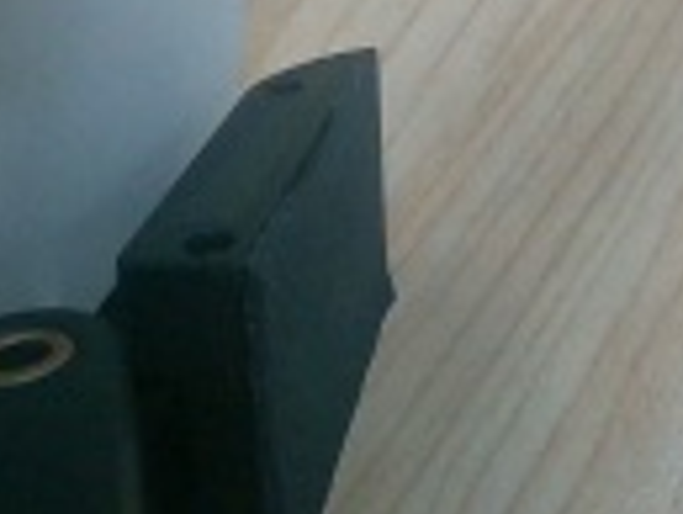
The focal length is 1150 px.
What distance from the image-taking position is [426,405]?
0.111 meters

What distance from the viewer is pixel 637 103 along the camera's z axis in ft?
0.386

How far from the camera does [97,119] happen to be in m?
0.128

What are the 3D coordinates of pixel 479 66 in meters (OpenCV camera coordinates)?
(0.015, -0.020, 0.122)

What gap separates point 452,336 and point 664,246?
0.90 inches

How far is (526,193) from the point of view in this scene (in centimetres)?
11.6

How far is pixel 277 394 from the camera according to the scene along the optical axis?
0.239 feet

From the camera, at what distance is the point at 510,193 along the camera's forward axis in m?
0.116

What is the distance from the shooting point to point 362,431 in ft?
0.363

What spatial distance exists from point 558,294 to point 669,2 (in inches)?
1.41

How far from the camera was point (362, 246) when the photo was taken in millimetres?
91

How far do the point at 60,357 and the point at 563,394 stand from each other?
0.053m

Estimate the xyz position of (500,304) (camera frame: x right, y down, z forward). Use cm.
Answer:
(1.6, 0.5, 11.3)

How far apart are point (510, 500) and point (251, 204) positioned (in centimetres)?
4.6

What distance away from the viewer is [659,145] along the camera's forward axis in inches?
4.55

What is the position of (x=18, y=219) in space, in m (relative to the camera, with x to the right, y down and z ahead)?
(-0.032, -0.004, 0.127)
